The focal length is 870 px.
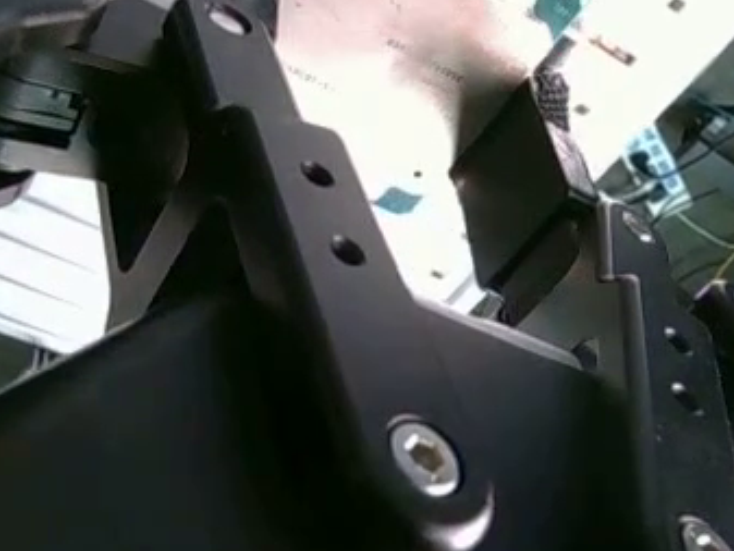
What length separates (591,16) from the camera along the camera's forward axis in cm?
48.4

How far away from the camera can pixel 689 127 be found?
57.11 inches

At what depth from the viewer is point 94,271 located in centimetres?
61.0

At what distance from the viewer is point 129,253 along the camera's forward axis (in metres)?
0.119

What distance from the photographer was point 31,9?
0.096 m

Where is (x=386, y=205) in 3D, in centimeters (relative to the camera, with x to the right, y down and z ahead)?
(0.4, -1.4, 17.1)

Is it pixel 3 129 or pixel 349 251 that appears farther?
pixel 3 129

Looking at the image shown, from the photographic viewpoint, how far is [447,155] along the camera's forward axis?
0.166 meters

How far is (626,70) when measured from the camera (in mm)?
509

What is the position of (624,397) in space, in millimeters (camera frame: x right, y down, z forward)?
(28, 13, 96)

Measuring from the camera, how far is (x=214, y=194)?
9.5 centimetres

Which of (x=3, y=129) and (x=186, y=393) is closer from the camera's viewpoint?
(x=186, y=393)

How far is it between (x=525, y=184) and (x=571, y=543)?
7.7cm

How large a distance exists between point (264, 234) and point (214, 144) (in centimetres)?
1.6

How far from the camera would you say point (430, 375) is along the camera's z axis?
7.8cm

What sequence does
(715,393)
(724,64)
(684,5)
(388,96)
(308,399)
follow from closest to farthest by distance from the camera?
1. (308,399)
2. (715,393)
3. (388,96)
4. (684,5)
5. (724,64)

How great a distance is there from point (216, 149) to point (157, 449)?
0.039 m

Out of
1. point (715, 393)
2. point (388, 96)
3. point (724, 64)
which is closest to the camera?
point (715, 393)

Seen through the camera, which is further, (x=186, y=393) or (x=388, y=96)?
(x=388, y=96)

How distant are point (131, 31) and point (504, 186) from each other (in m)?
0.070

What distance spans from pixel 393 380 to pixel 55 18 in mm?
59

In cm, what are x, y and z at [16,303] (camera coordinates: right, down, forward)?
(-26.0, 2.1, 63.1)
